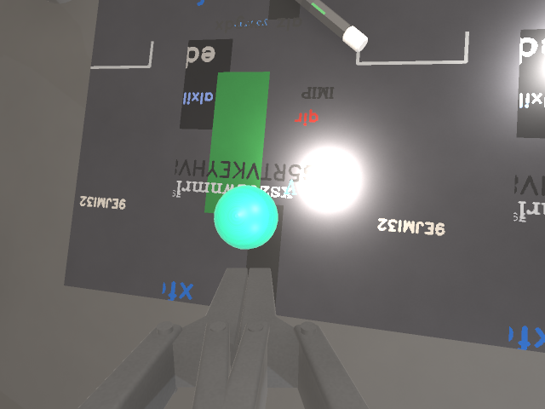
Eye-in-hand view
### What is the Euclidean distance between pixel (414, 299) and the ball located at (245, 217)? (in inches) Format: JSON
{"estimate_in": 4.5}

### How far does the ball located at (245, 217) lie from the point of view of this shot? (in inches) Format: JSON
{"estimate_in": 7.4}

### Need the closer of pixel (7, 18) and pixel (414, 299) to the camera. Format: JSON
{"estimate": "pixel (414, 299)"}

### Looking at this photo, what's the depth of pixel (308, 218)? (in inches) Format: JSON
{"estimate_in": 8.7}

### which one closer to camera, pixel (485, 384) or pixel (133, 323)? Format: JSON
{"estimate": "pixel (485, 384)"}

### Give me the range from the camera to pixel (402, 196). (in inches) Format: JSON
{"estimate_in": 8.3}

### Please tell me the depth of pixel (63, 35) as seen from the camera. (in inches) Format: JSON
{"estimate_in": 10.7}

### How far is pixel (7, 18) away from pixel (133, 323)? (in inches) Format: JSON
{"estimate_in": 11.0}

